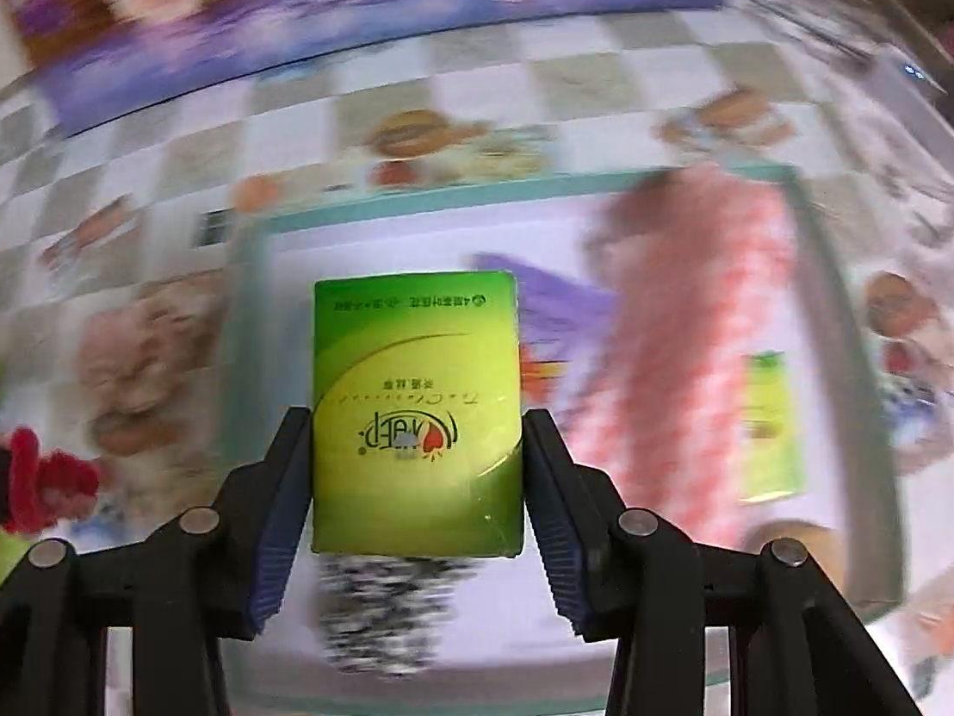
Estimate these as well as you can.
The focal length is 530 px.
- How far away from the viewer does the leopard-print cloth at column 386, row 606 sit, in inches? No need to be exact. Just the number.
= 7
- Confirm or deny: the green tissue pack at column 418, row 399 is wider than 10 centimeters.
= no
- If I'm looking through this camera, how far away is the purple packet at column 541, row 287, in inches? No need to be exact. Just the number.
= 9
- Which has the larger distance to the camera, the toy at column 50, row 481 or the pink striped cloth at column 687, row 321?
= pink striped cloth
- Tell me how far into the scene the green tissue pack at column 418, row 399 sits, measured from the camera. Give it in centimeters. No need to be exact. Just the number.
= 11
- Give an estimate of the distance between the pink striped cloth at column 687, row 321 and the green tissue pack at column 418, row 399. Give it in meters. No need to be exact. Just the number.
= 0.13
